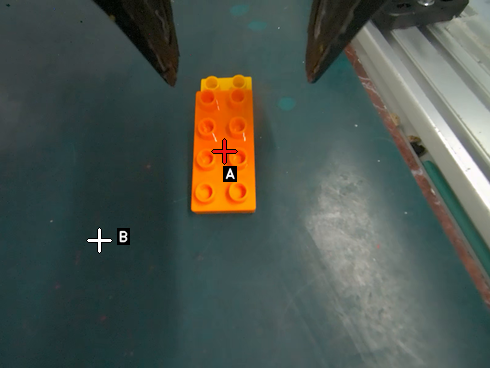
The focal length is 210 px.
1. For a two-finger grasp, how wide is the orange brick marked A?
about 32 millimetres
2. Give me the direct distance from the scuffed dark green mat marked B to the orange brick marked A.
about 79 millimetres
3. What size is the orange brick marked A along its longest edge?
about 73 millimetres
